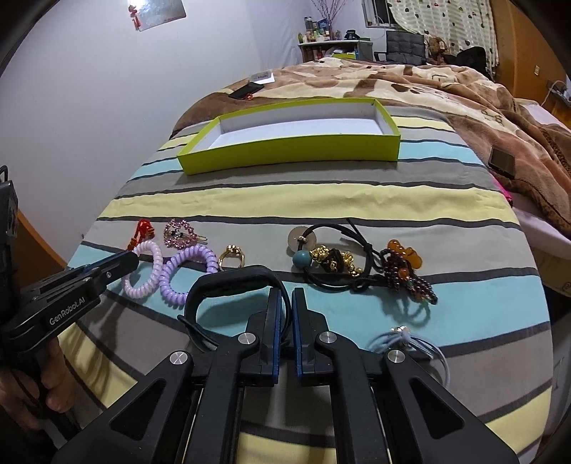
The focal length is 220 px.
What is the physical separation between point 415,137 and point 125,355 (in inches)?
15.91

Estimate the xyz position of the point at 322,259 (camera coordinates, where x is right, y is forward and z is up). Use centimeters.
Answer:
(2.4, 13.9, -1.2)

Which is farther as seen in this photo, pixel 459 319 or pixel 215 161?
pixel 215 161

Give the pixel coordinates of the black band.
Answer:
[232, 282]

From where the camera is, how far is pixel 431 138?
0.763 ft

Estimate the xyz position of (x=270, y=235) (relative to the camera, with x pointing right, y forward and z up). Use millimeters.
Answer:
(-11, 176, 3)

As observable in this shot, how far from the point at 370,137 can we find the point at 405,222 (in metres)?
0.100

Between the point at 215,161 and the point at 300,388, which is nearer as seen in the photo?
the point at 300,388

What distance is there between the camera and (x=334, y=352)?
6.8 centimetres

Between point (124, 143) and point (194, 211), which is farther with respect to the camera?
point (124, 143)

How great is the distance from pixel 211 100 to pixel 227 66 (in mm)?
1116

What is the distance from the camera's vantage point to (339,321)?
0.122 meters

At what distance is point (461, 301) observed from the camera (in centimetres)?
10.6

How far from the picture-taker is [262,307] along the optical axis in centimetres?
13.8

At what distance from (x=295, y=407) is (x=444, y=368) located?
0.088 metres

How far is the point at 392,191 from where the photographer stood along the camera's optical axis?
0.179 metres

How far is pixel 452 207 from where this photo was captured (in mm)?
154

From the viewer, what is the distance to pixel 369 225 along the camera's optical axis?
0.163 metres
